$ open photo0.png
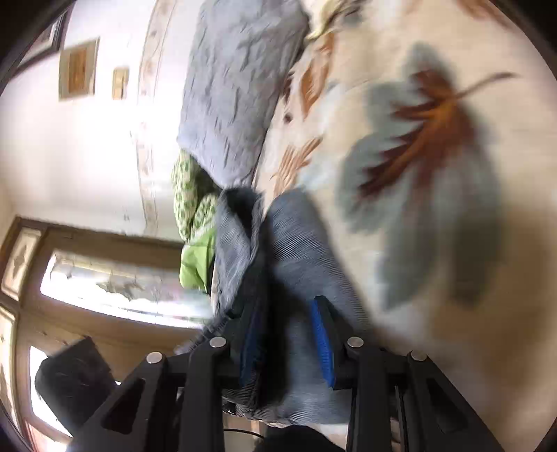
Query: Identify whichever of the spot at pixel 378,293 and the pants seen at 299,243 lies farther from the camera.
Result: The pants seen at 299,243.
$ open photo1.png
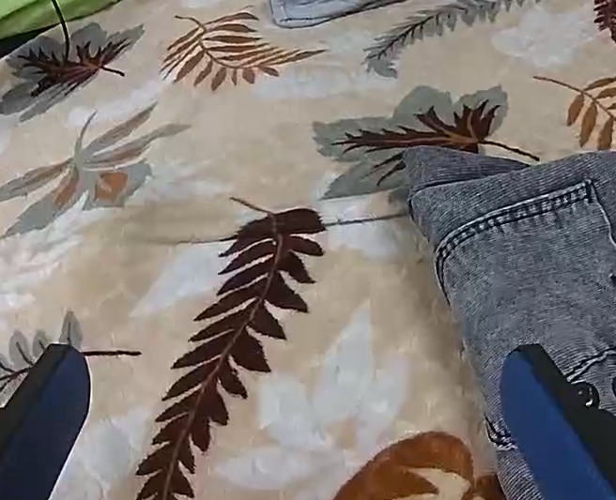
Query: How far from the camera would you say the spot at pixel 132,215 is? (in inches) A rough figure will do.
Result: 14 in.
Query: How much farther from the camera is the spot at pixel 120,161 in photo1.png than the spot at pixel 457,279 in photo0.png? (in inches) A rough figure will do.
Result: 14 in.
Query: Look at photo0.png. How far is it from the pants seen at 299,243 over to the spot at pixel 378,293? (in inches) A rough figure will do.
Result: 3 in.
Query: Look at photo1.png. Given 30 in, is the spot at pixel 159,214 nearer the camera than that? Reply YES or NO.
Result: YES.
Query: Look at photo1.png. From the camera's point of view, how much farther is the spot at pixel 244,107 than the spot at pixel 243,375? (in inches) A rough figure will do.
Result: 7 in.
